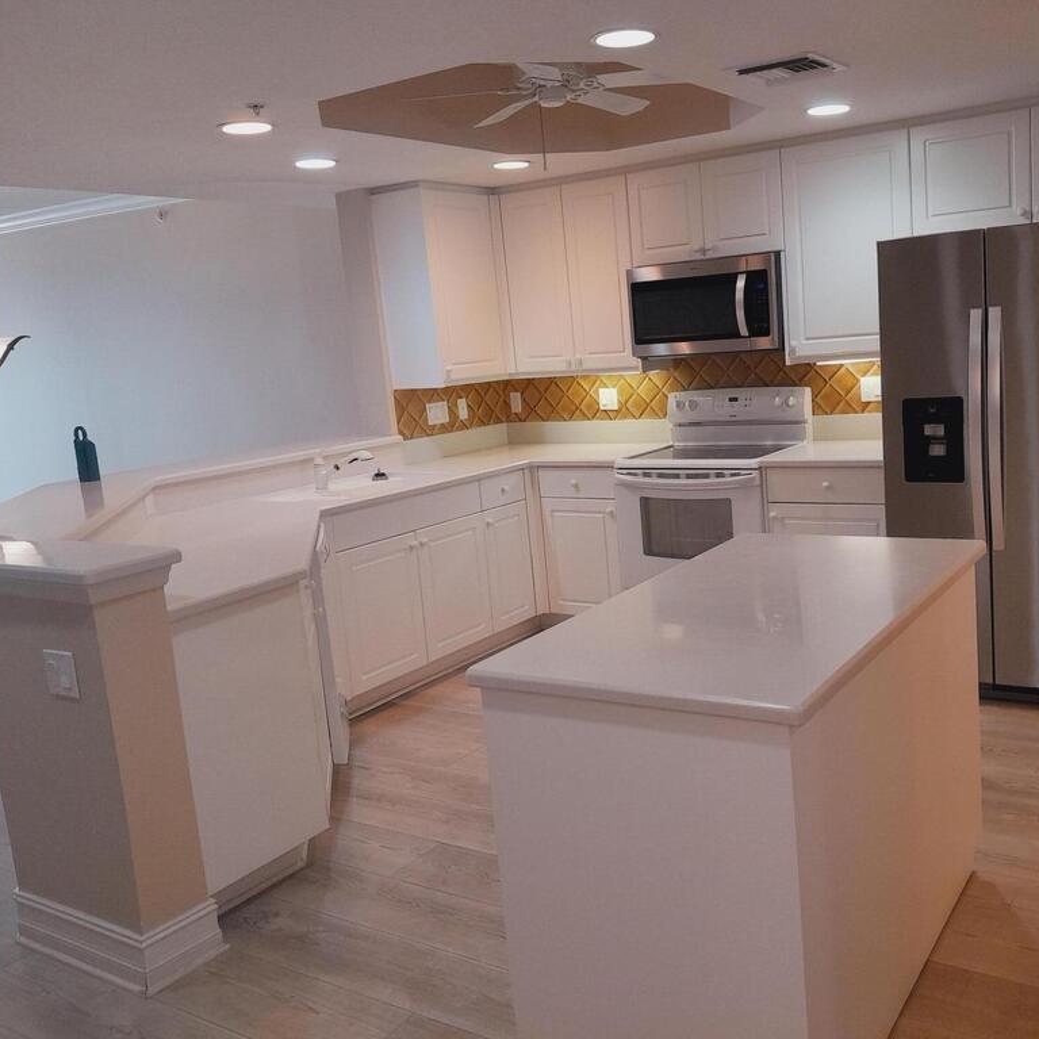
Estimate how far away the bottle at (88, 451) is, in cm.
443.5
